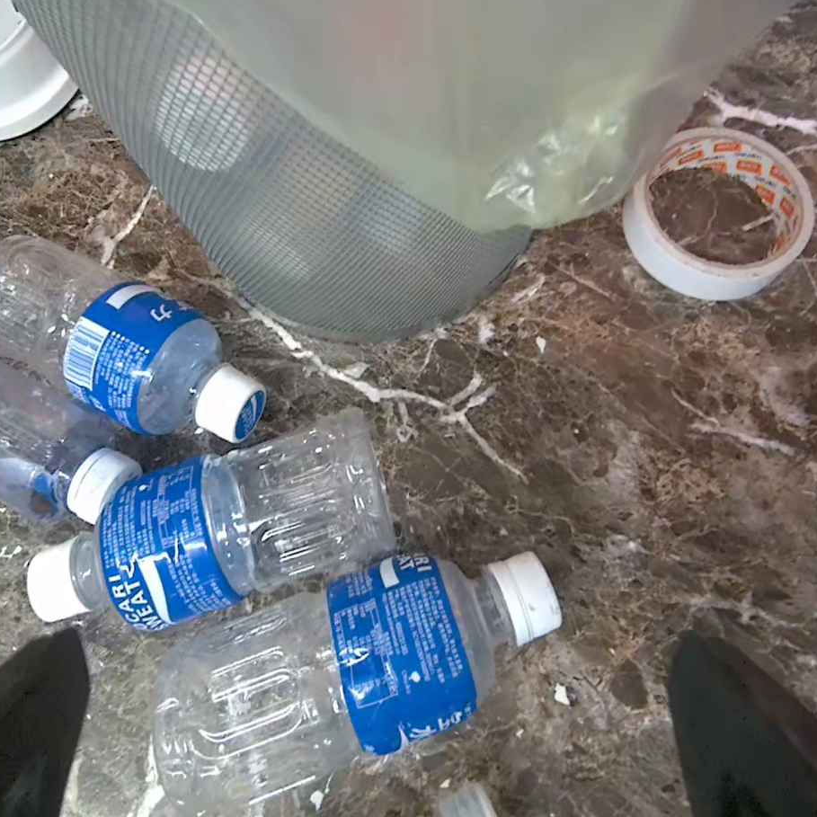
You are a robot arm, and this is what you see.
Is the white-labelled bottle at (53, 308) sitting left or right of the tape roll in the photo?

Left

To get to the white-labelled bottle at (53, 308) in this view, which way must the blue-labelled bottle at (215, 528) slide, left or right?

Left

relative to the tape roll, is the white-labelled bottle at (53, 308) down or up in the photo

Down

The blue-labelled bottle at (215, 528) won't move. To reach it, does the white-labelled bottle at (53, 308) go up or down in the image?

Down

